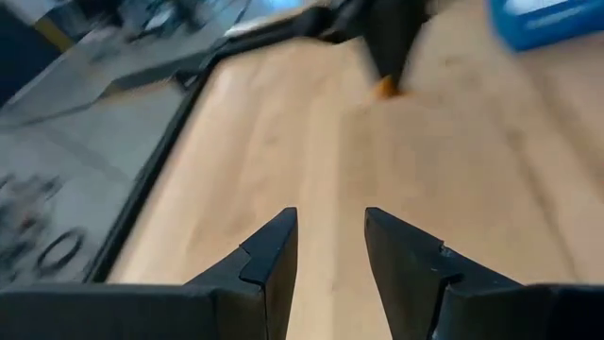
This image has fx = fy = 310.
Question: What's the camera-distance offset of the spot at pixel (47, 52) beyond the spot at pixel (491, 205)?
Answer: The difference in camera distance, the spot at pixel (47, 52) minus the spot at pixel (491, 205), is 388 cm.

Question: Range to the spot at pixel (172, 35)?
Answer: From the lens, the spot at pixel (172, 35) is about 377 cm away.

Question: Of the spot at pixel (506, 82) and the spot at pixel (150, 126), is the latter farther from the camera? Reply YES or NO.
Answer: YES.

